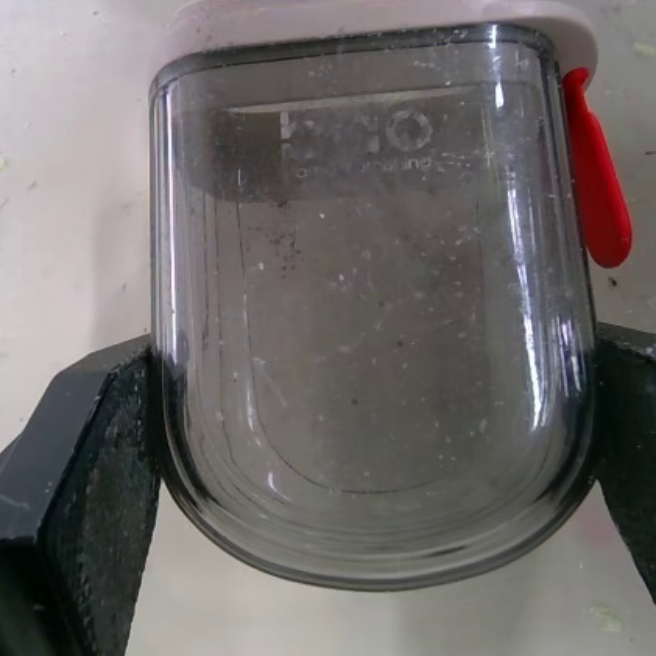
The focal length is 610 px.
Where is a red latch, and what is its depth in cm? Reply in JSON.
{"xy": [605, 212], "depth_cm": 9.2}
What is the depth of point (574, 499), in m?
0.083
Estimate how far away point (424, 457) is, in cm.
8.3
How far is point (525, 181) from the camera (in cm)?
8.6
